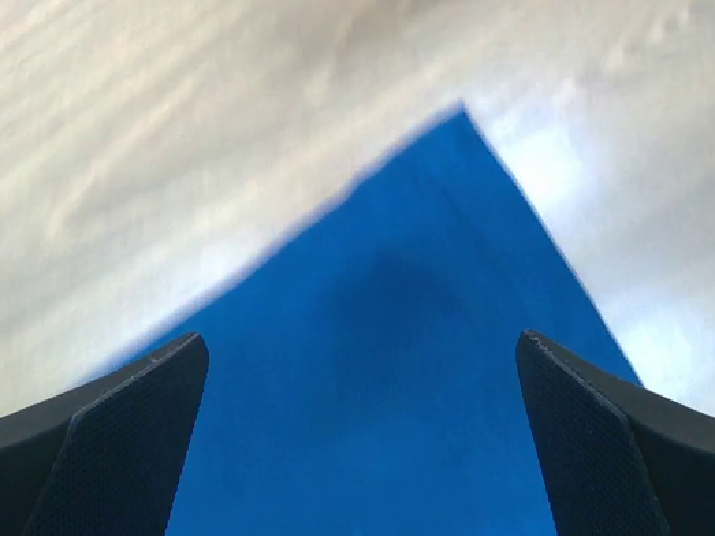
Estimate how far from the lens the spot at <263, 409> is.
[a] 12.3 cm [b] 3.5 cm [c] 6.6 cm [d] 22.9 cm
[d] 22.9 cm
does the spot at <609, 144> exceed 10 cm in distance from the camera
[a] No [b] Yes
[b] Yes
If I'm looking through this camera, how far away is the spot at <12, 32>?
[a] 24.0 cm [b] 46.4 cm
[a] 24.0 cm
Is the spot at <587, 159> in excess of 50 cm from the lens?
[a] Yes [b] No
[b] No
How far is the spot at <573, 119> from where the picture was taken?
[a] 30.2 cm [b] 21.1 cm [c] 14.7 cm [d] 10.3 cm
[b] 21.1 cm
